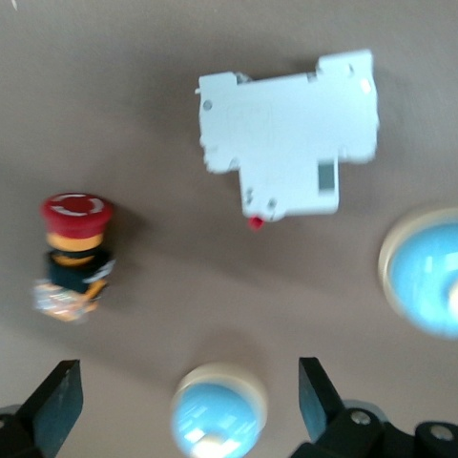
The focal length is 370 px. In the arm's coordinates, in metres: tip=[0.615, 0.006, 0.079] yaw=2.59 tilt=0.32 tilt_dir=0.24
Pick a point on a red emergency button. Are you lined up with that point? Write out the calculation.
Red emergency button: pixel (76, 253)
Where the gripper would land: (223, 283)
Error right in the picture ≈ -0.083 m
Error up in the picture ≈ 0.025 m
Picture right, in the arm's axes = (cos(yaw), sin(yaw)) = (cos(2.59), sin(2.59)) = (-0.852, 0.524)
Picture up, in the arm's axes = (-sin(yaw), cos(yaw)) = (-0.524, -0.852)
Move = error right × picture right + error up × picture up = -0.083 × (-0.852, 0.524) + 0.025 × (-0.524, -0.852) = (0.058, -0.065) m
Target = tip + move = (0.615, 0.006) + (0.058, -0.065) = (0.673, -0.059) m
Distance to move = √(0.058² + (-0.065)²) = 0.087 m
Lined up (within 0.02 m)? 0.087 ≥ 0.02, so no
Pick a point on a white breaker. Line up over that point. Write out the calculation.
White breaker: pixel (288, 134)
Where the gripper would land: (223, 283)
Error right in the picture ≈ 0.036 m
Error up in the picture ≈ 0.096 m
Picture right, in the arm's axes = (cos(yaw), sin(yaw)) = (cos(2.59), sin(2.59)) = (-0.852, 0.524)
Picture up, in the arm's axes = (-sin(yaw), cos(yaw)) = (-0.524, -0.852)
Move = error right × picture right + error up × picture up = 0.036 × (-0.852, 0.524) + 0.096 × (-0.524, -0.852) = (-0.081, -0.063) m
Target = tip + move = (0.615, 0.006) + (-0.081, -0.063) = (0.534, -0.057) m
Distance to move = √((-0.081)² + (-0.063)²) = 0.103 m
Lined up to begin with (within 0.02 m)? 0.103 ≥ 0.02, so no
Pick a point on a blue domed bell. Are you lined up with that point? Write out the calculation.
Blue domed bell: pixel (219, 410)
Where the gripper would land: (223, 283)
Error right in the picture ≈ 0.003 m
Error up in the picture ≈ -0.078 m
Picture right, in the arm's axes = (cos(yaw), sin(yaw)) = (cos(2.59), sin(2.59)) = (-0.852, 0.524)
Picture up, in the arm's axes = (-sin(yaw), cos(yaw)) = (-0.524, -0.852)
Move = error right × picture right + error up × picture up = 0.003 × (-0.852, 0.524) + (-0.078) × (-0.524, -0.852) = (0.038, 0.068) m
Target = tip + move = (0.615, 0.006) + (0.038, 0.068) = (0.653, 0.074) m
Distance to move = √(0.038² + 0.068²) = 0.078 m
Lined up (within 0.02 m)? 0.078 ≥ 0.02, so no
